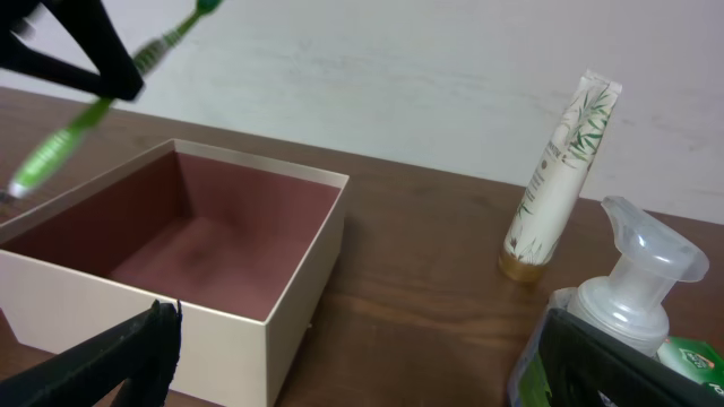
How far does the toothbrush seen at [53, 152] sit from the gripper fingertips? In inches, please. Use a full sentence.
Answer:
The gap from the gripper tips to the toothbrush seen at [53, 152] is around 7.5 in.
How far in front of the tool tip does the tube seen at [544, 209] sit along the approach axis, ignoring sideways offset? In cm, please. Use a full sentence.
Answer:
The gripper's remaining advance to be level with the tube seen at [544, 209] is 23.2 cm.
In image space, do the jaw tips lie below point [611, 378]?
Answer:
No.
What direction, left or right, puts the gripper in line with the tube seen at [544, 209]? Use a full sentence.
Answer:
To bring the tool in line with the tube seen at [544, 209], nudge it right.
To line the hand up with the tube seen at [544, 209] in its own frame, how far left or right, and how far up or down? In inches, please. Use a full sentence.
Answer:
Aligning the claw with the tube seen at [544, 209] in gripper coordinates takes 6.7 in right and 2.9 in down.
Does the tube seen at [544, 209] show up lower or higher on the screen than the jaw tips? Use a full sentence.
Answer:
The tube seen at [544, 209] is higher in the image.
